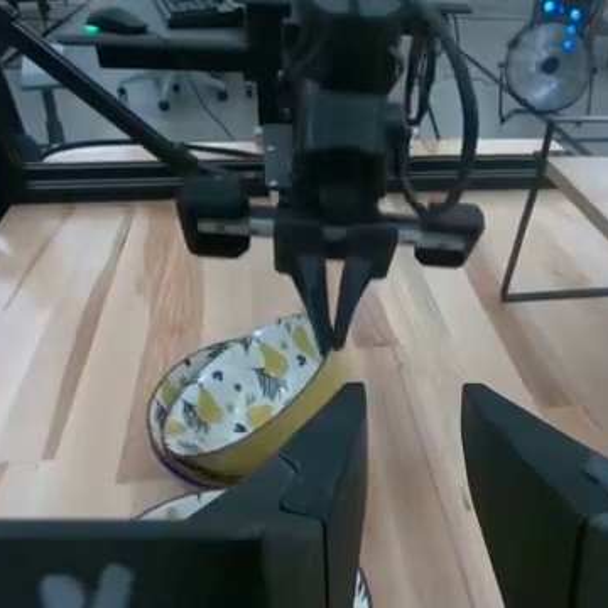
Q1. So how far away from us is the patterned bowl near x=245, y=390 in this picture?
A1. 15.6 inches

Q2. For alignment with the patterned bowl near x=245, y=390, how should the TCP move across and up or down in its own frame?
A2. left: 3.7 inches / down: 5.5 inches

